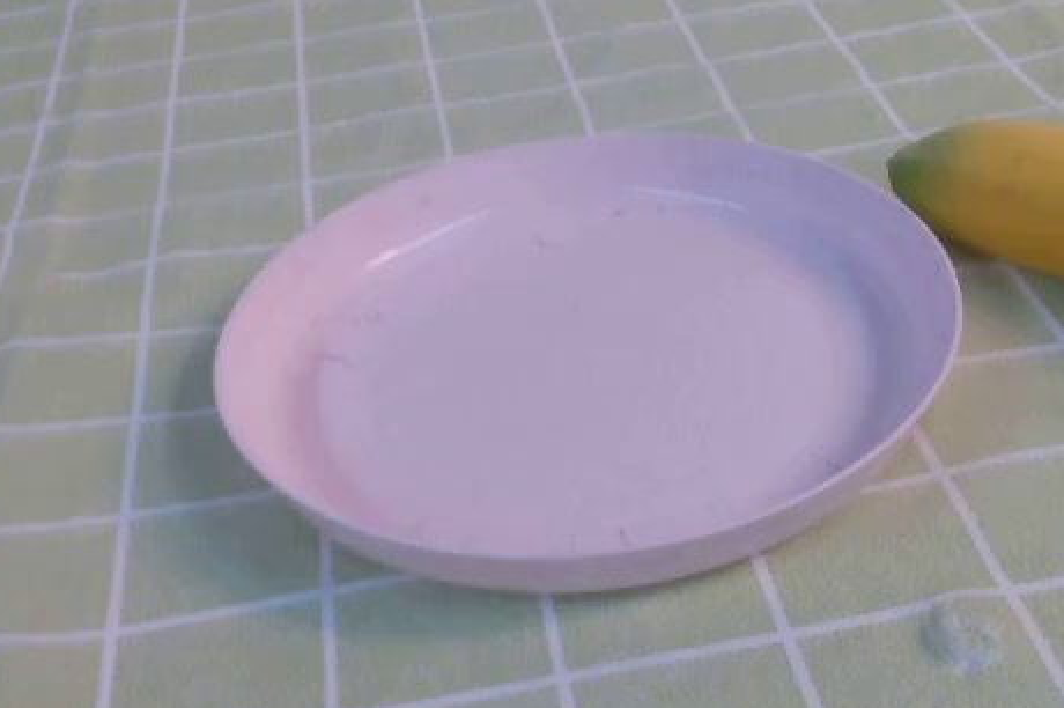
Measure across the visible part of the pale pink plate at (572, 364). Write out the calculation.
True span ~ 18.4 cm
Edge pixels: (215, 383), (956, 344)
Span in pixels = sqrt((956 - 215)**2 + (383 - 344)**2) = 742 px
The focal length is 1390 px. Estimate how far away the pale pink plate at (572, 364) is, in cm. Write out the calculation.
Depth = focal length * true span / span in pixels = 1390 * 18.4 / 742 = 34.5 cm
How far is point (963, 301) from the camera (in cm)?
37.9
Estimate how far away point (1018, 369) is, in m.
0.354
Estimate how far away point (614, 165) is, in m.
0.434
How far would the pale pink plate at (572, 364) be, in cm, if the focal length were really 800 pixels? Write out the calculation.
Depth = focal length * true span / span in pixels = 800 * 18.4 / 742 = 19.8 cm
